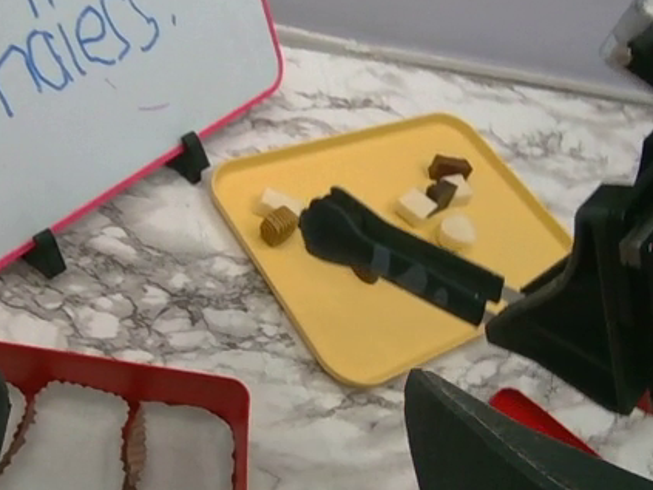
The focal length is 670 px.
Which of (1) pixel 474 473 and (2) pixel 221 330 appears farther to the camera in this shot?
(2) pixel 221 330

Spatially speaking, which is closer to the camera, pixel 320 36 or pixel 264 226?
pixel 264 226

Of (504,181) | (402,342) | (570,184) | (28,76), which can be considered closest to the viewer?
(28,76)

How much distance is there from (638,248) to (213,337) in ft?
0.966

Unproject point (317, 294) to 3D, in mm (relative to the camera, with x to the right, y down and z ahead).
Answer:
(-9, 39, 514)

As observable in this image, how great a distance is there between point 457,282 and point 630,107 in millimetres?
627

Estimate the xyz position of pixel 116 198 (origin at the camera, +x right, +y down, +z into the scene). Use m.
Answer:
(-0.162, -0.036, 0.504)

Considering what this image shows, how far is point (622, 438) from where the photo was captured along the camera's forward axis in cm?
54.2

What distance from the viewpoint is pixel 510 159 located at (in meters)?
0.721

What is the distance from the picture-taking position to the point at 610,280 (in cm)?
25.6

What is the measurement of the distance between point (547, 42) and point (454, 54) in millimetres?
110

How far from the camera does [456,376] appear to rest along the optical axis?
0.519 meters

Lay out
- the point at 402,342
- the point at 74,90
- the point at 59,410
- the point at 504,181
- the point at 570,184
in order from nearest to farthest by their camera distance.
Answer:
the point at 59,410 → the point at 74,90 → the point at 402,342 → the point at 504,181 → the point at 570,184

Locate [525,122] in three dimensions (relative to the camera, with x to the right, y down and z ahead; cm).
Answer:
(21.3, -13.0, 77.6)

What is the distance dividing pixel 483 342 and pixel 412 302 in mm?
65

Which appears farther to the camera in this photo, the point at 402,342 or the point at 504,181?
the point at 504,181

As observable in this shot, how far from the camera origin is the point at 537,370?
1.814 feet

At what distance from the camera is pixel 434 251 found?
37.3cm

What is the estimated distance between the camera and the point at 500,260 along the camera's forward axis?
61.4 centimetres

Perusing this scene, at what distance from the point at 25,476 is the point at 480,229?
0.441 metres

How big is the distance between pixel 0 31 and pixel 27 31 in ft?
0.059

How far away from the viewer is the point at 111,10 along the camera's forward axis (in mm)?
461

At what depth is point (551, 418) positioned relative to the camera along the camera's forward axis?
516mm
